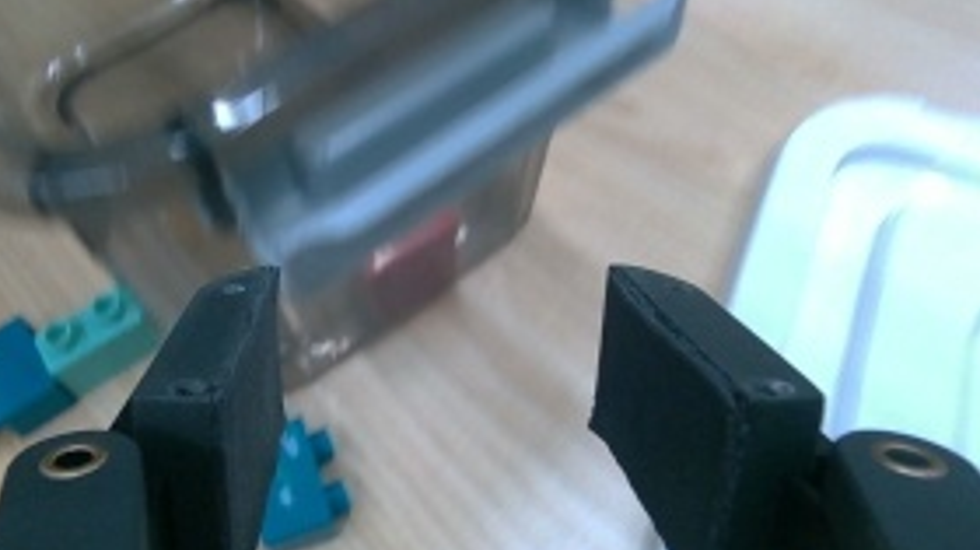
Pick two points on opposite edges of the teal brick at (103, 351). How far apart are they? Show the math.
Physical size ≈ 2.2 cm
Edge pixels: (80, 313), (117, 373)
Apparent size = √((117 − 80)² + (373 − 313)²) = 70 px
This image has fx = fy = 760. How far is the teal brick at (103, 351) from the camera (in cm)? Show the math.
Distance from the camera = focal length × physical size ÷ apparent size = 760 × 2.2 ÷ 70 = 23.9 cm
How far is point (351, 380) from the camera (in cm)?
23.3
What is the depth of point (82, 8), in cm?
34.9
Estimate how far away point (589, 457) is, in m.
0.21
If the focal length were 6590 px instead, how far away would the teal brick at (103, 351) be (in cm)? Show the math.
Distance from the camera = focal length × physical size ÷ apparent size = 6590 × 2.2 ÷ 70 = 207.1 cm
